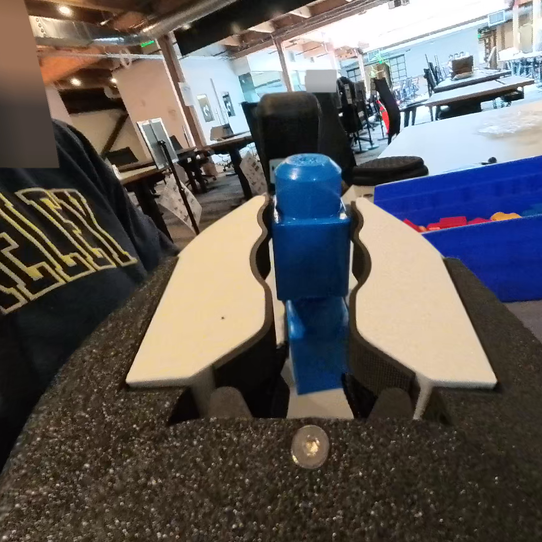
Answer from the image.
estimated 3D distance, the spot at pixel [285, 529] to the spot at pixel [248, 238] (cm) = 7.1
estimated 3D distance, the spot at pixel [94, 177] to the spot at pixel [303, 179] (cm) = 27.8
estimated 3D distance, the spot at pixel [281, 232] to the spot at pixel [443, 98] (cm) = 293.3
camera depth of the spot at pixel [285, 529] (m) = 0.046
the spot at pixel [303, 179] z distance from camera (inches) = 4.4
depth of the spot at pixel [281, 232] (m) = 0.119
